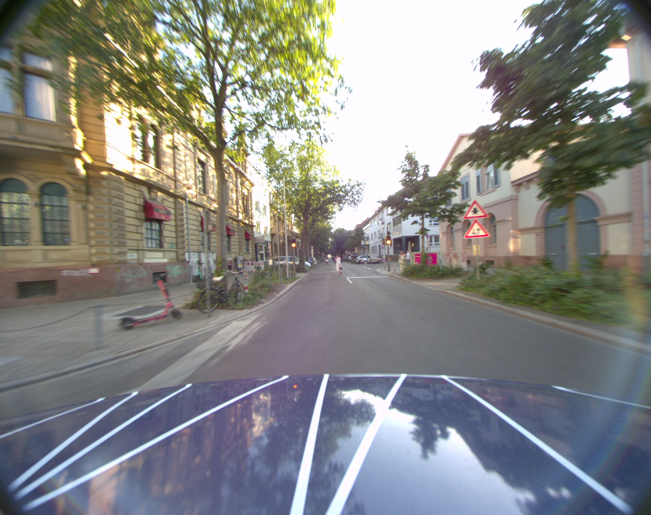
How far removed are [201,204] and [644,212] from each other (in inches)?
835

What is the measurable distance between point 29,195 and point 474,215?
15.8m

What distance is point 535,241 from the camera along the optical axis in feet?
43.2

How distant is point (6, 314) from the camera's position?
7.30 m

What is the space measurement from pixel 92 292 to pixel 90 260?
3.87 ft

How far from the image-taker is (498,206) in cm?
1530

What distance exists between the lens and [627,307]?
16.7ft

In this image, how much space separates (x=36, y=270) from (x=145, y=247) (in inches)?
136

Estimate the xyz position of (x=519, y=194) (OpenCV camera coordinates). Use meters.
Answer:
(11.83, -3.99, 14.02)

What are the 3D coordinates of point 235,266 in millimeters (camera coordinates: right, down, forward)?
(-8219, 592, 20615)

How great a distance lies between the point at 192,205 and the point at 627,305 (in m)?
18.5

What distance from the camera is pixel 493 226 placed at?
16.6 meters

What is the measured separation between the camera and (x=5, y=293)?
290 inches

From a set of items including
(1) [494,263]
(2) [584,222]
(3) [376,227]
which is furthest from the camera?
(3) [376,227]

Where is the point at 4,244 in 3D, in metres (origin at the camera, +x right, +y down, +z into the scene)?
(-10.58, -0.50, 7.51)

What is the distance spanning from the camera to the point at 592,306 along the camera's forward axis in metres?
4.76

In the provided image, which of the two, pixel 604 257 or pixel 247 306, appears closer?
pixel 247 306

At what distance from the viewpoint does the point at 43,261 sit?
7.88 m

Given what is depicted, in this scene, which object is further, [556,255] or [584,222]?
[556,255]

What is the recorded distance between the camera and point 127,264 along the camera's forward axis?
382 inches

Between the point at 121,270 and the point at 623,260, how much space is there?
20.1m

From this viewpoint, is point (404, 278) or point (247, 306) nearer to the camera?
point (247, 306)

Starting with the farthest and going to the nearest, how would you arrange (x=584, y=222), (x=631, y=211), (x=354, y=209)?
1. (x=354, y=209)
2. (x=584, y=222)
3. (x=631, y=211)
